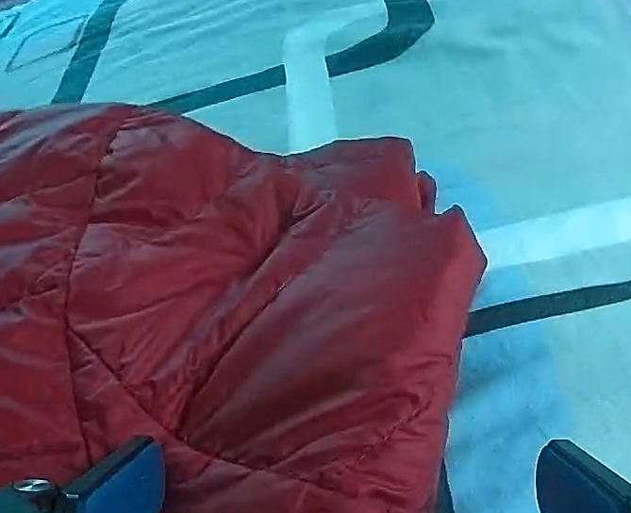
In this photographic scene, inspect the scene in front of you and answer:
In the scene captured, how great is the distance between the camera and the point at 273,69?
0.399m

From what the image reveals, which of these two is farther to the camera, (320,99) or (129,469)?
(320,99)

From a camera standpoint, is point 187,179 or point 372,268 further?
point 187,179

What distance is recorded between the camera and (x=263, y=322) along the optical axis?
0.157m

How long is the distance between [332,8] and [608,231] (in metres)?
0.262

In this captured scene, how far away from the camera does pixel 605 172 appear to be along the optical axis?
0.278m

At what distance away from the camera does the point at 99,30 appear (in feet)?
1.679

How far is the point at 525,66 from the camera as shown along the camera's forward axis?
34.5 cm

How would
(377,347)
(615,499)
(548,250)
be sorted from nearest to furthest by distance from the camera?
(615,499)
(377,347)
(548,250)

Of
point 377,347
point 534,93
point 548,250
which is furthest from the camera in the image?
point 534,93

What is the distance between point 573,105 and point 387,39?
12.7 cm

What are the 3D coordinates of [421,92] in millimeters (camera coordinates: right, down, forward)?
(53, -84, 347)

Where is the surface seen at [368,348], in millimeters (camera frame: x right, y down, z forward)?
(11, 19, 142)

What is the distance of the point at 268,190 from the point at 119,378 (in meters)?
0.067

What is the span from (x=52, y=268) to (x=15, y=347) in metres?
0.024

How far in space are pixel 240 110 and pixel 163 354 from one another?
0.237m

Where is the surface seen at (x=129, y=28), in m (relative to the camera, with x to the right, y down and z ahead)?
(-0.142, -0.173, 0.500)

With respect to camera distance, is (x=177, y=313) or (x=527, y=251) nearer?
(x=177, y=313)

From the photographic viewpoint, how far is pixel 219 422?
0.145m

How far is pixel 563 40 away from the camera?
0.358m

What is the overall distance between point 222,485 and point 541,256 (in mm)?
168

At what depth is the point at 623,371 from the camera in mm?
210

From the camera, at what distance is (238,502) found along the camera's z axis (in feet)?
0.414
